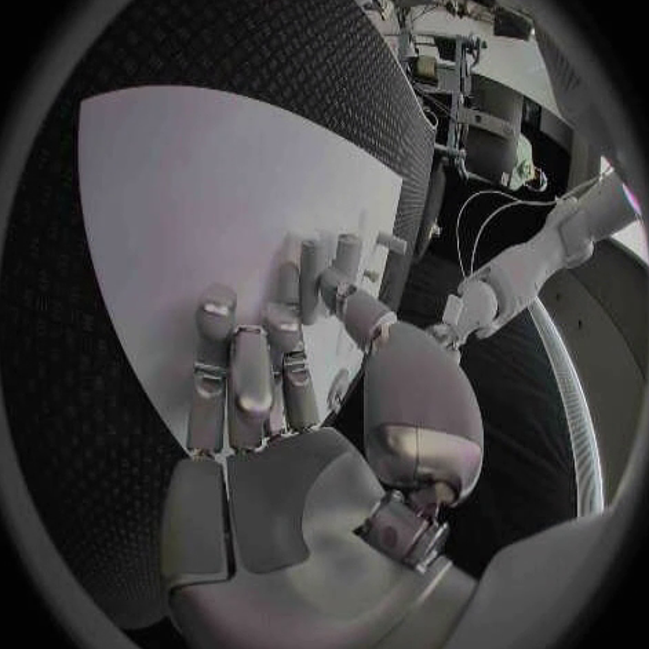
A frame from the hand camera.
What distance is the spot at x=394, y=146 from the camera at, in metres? In this image, the depth of the spot at x=394, y=146 is roughly 0.228 metres.
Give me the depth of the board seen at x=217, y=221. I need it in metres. Measured from the camera, the board seen at x=217, y=221 is 0.082 metres away.
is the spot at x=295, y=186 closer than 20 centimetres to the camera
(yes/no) Yes
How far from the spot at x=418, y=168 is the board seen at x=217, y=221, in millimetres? Measured point to point, the board seen at x=217, y=221 and the spot at x=418, y=168 are 490 millimetres apart.
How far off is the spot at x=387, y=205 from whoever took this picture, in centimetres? The z-distance from the camera to the spot at x=387, y=205 is 26.7 centimetres.
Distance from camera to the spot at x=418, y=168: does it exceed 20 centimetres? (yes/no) Yes
